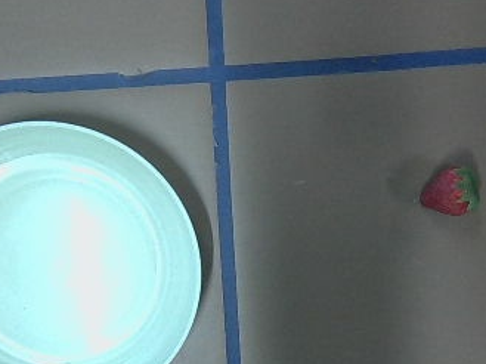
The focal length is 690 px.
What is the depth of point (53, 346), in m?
0.482
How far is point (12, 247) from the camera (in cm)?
46.5
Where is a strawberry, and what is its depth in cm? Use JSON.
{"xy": [451, 194], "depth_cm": 42.7}
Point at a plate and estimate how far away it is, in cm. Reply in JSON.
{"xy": [50, 253], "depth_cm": 46.6}
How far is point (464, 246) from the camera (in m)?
0.463
